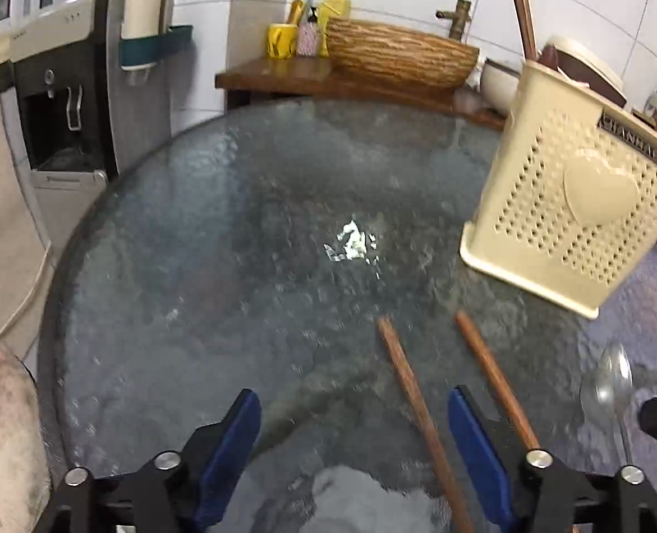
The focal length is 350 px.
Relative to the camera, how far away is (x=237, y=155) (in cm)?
34.2

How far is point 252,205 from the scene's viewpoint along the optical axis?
0.274 metres

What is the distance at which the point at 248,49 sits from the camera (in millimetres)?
776

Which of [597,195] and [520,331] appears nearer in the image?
[597,195]

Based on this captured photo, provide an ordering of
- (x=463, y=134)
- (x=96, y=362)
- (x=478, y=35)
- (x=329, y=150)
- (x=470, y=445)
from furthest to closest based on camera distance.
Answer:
(x=478, y=35) → (x=463, y=134) → (x=329, y=150) → (x=96, y=362) → (x=470, y=445)

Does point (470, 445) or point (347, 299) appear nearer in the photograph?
point (470, 445)

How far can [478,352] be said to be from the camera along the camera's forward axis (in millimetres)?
181

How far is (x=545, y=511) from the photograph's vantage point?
0.147 ft

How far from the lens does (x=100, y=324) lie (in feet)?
0.568

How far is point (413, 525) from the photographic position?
11.4 centimetres

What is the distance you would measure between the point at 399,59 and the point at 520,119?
1.892 ft

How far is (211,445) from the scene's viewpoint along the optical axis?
7.6 centimetres

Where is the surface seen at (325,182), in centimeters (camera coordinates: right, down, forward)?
(-0.3, -7.9, 31.5)

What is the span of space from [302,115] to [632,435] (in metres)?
0.517

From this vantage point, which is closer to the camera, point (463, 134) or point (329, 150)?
point (329, 150)

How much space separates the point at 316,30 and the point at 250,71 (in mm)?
299

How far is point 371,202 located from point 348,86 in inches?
18.78

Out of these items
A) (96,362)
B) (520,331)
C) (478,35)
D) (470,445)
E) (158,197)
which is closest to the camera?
(470,445)

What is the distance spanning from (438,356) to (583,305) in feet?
0.478

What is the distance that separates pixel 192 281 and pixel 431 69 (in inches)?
26.95

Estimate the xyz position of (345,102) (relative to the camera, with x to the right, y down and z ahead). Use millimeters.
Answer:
(25, -279, 539)

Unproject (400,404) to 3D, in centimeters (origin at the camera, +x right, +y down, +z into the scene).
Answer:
(3.6, 6.9, 16.0)

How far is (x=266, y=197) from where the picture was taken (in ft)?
0.935
